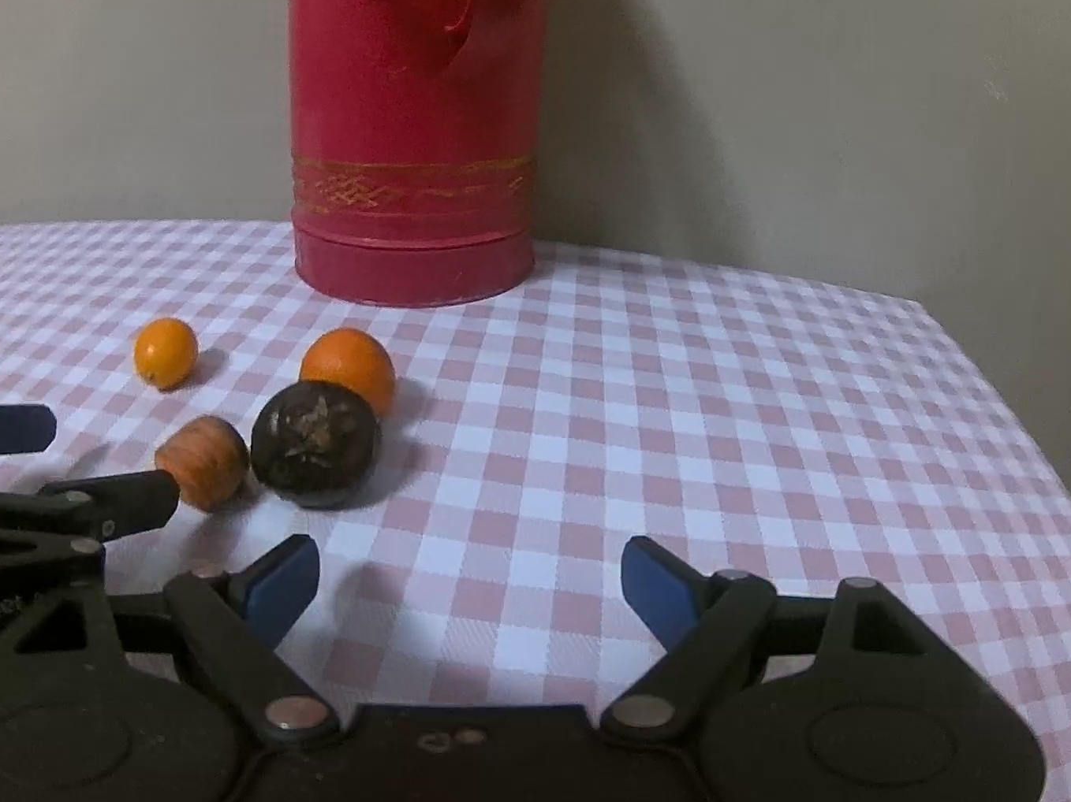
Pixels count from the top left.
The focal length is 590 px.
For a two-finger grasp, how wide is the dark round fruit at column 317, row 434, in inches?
The true width of the dark round fruit at column 317, row 434 is 1.6 in.
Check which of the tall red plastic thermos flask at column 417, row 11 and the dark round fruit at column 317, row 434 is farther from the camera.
Between the tall red plastic thermos flask at column 417, row 11 and the dark round fruit at column 317, row 434, the one lying at greater depth is the tall red plastic thermos flask.
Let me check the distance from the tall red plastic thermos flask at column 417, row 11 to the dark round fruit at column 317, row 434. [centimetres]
The 3D distance between the tall red plastic thermos flask at column 417, row 11 and the dark round fruit at column 317, row 434 comes to 19.7 cm.
